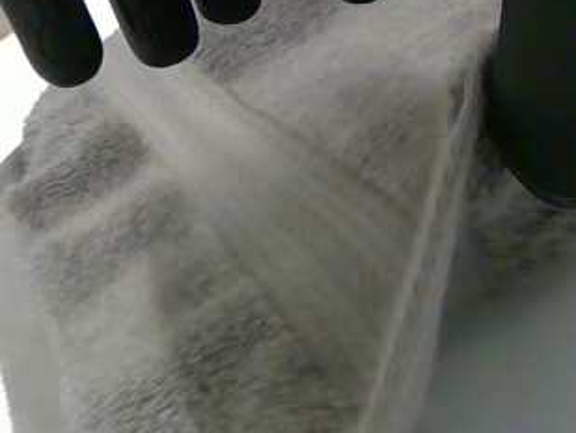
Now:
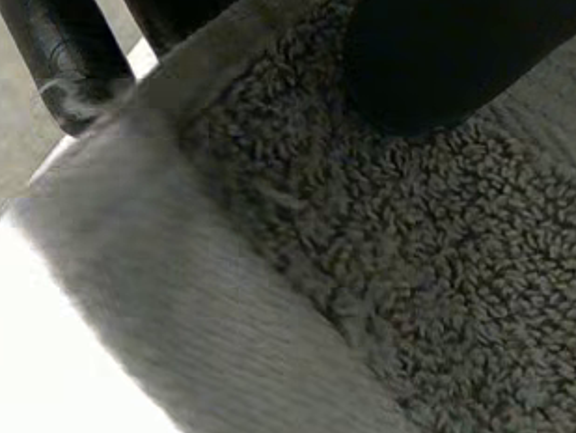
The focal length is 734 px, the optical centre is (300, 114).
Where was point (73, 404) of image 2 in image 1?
out of view
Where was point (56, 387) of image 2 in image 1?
out of view
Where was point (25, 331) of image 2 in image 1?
out of view
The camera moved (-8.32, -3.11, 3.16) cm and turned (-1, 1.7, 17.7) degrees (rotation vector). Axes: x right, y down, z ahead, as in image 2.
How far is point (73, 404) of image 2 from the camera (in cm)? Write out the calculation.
Match in image 1: out of view, so can't triangulate
Depth ≈ 40.1 cm
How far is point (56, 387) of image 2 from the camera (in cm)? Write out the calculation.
Match in image 1: out of view, so can't triangulate
Depth ≈ 42.2 cm
